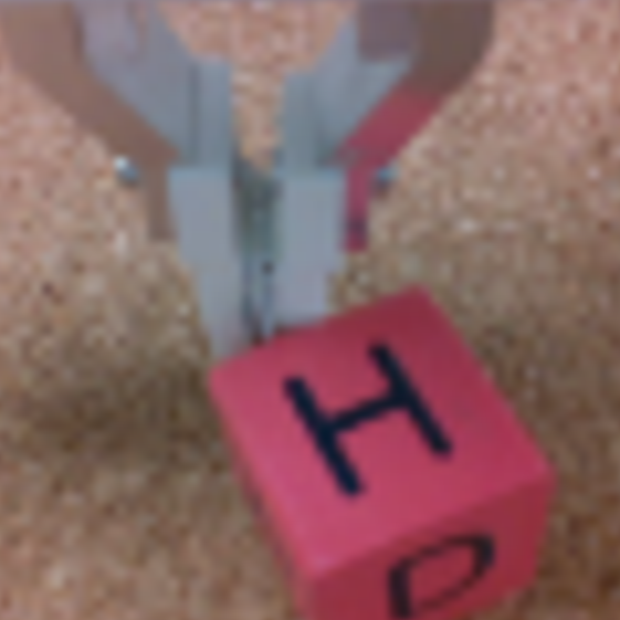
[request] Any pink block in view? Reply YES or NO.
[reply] YES.
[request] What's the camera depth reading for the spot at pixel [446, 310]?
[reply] 198 millimetres.
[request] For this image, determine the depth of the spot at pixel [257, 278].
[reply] 173 millimetres.
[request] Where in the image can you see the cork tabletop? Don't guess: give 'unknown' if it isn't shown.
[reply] [5, 551]
